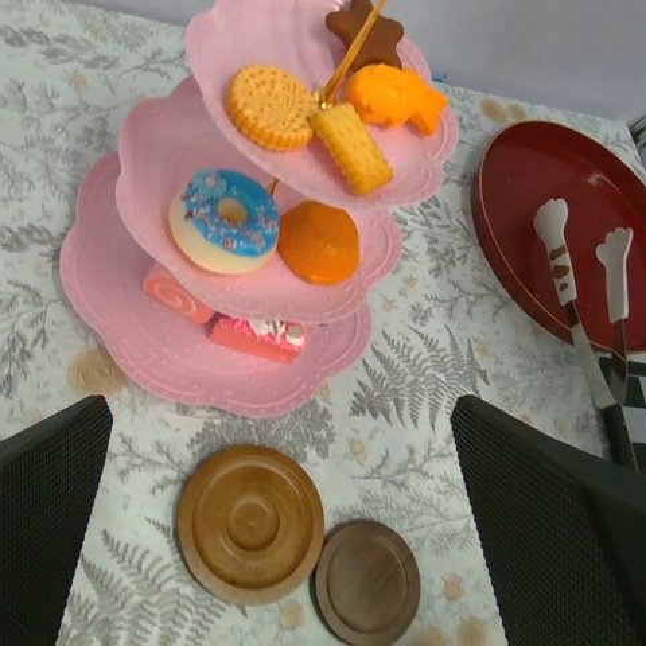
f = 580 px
1. If you cut the photo in half but wanted to keep the part of the red tray at (x=544, y=162), which half would you throw away, left or right?
(A) left
(B) right
A
2. Relative to the red tray at (x=544, y=162), is the camera's pointing error a leftward one?
(A) yes
(B) no
A
